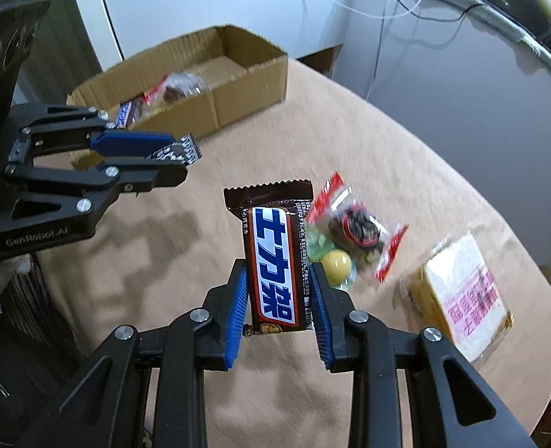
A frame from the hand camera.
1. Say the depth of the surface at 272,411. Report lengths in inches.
5.9 in.
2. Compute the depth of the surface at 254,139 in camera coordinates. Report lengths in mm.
257 mm.
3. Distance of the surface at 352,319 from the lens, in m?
0.078 m.
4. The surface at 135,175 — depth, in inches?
4.7 in.
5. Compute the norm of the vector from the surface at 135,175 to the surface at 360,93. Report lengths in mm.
793 mm.
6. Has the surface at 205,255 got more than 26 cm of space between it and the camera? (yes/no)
No.
